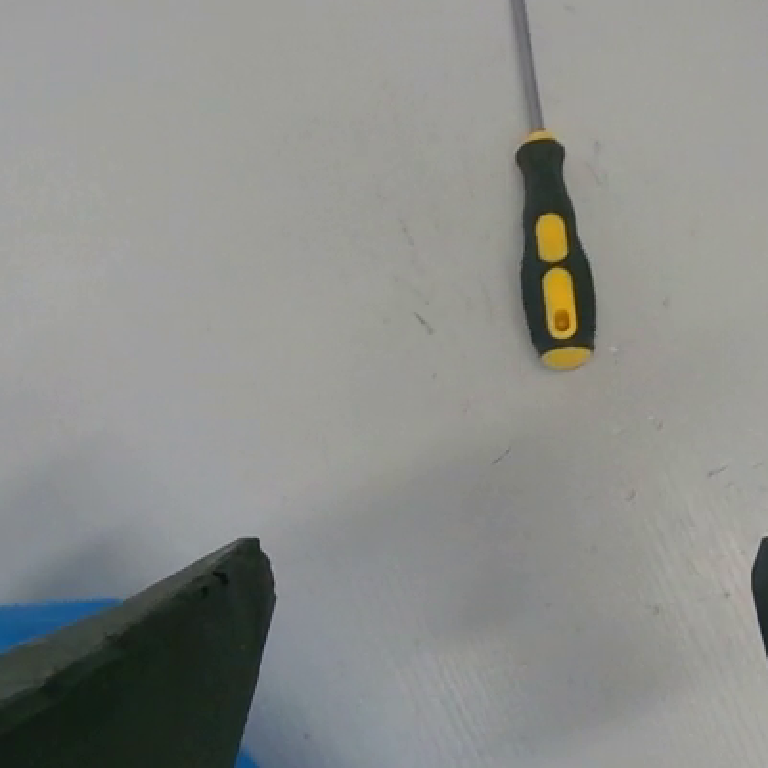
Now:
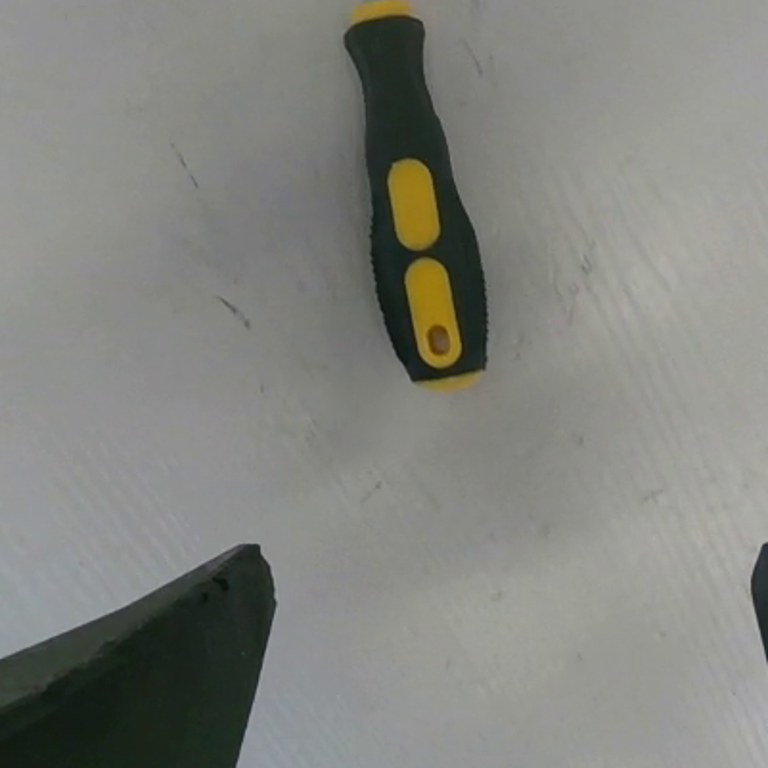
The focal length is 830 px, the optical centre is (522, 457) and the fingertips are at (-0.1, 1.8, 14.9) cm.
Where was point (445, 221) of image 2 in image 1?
[571, 247]
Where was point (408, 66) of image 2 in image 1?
[554, 168]
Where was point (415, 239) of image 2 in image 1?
[550, 256]
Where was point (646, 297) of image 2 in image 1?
[710, 322]
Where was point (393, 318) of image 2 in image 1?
[531, 312]
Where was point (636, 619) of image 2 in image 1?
[704, 580]
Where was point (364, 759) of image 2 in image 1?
[468, 692]
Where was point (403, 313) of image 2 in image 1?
[538, 304]
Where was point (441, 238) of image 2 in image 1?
[568, 255]
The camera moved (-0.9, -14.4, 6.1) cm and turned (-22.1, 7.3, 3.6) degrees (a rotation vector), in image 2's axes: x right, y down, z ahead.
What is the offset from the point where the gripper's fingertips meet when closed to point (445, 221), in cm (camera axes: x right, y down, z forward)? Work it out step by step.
In image 1: (571, 247)
Lens distortion: small
Corrected for the turn = (571, 247) rotated by (22.1, -7.3, -3.6) degrees = (435, -153)
Parallax in y = -153 − 221 = -374 px
Pixels from centre = -153 − 457 = -610 px
Depth = (focal length × move down − pixels from centre × move ahead) / parallax = (830 × (-14.4) − (-610) × 6.1) / (-374) = (-11952 − (-3721)) / (-374) = -8231 / (-374) = 22.0 cm
Right of the camera = (x − centre x) × depth / focal length = (445 − 522) × 22.0 / 830 = -2.0 cm
Down from the camera = (y − centre y) × depth / focal length = (221 − 457) × 22.0 / 830 = -6.3 cm
From the fingertips = (right, down, depth) − fingertips = (-2.0, -6.3, 22.0) − (-0.1, 1.8, 14.9) = (-1.9, -8.1, 7.1) cm
Between the fingers? no
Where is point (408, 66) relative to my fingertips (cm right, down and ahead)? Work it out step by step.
In image 1: (554, 168)
Lens distortion: small
Corrected for the turn = (554, 168) rotated by (22.1, -7.3, -3.6) degrees = (406, -274)
Parallax in y = -274 − 66 = -340 px
Pixels from centre = -274 − 457 = -731 px
Depth = (focal length × move down − pixels from centre × move ahead) / parallax = (830 × (-14.4) − (-731) × 6.1) / (-340) = (-11952 − (-4459.1)) / (-340) = -7492.9 / (-340) = 22.0 cm
Right of the camera = (x − centre x) × depth / focal length = (408 − 522) × 22.0 / 830 = -3.0 cm
Down from the camera = (y − centre y) × depth / focal length = (66 − 457) × 22.0 / 830 = -10.4 cm
From the fingertips = (right, down, depth) − fingertips = (-3.0, -10.4, 22.0) − (-0.1, 1.8, 14.9) = (-2.9, -12.2, 7.1) cm
Between the fingers? no
